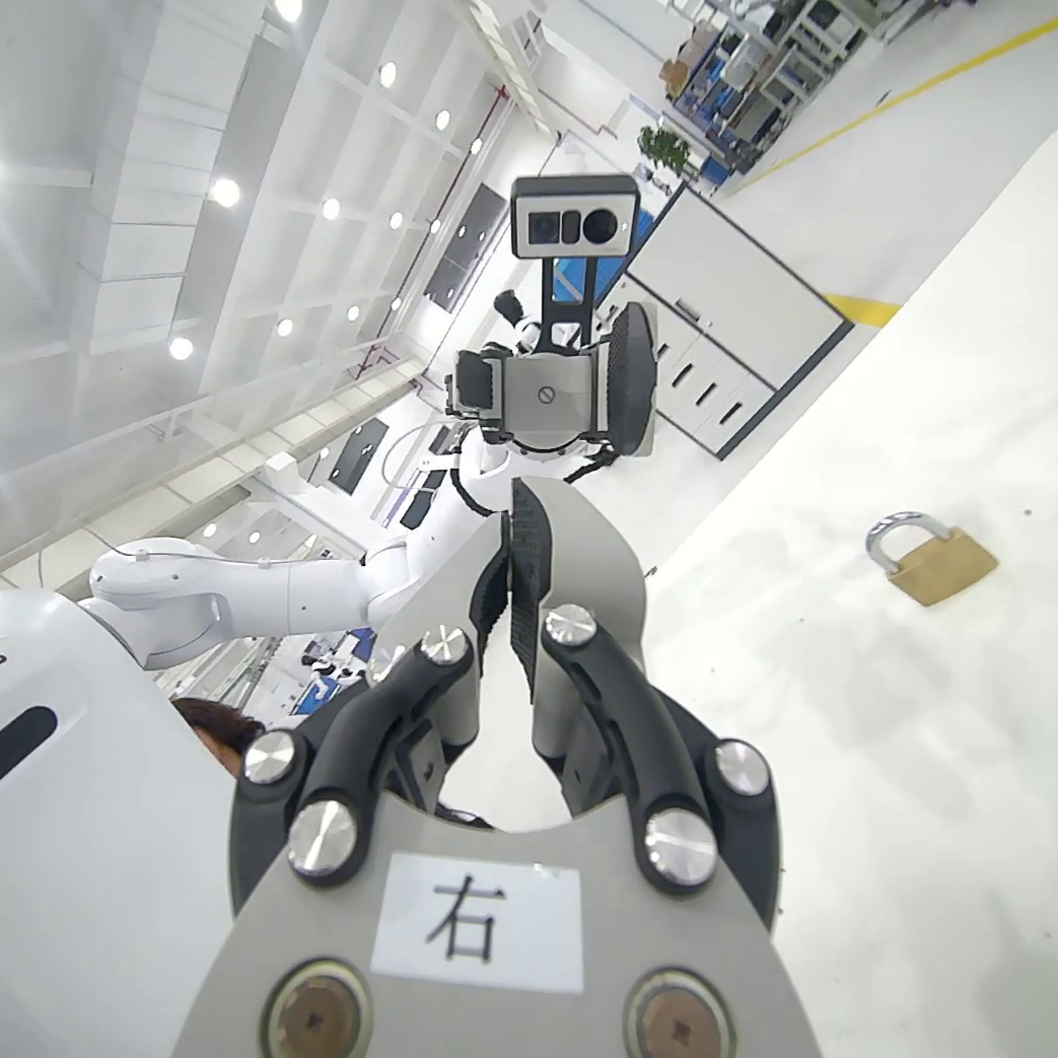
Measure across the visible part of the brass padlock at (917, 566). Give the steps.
True size ≈ 4.1 cm
Opposite edges: (900, 588), (950, 527)
Apparent size = √((950 − 900)² + (588 − 527)²) = 79 px
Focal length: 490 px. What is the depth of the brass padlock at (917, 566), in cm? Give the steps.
Distance = focal length × true size / apparent size = 490 × 4.1 / 79 = 25.4 cm
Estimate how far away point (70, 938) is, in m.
0.262
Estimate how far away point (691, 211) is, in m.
1.782
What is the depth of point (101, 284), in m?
2.956
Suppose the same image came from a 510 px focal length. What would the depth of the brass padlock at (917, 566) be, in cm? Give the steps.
Distance = focal length × true size / apparent size = 510 × 4.1 / 79 = 26.5 cm
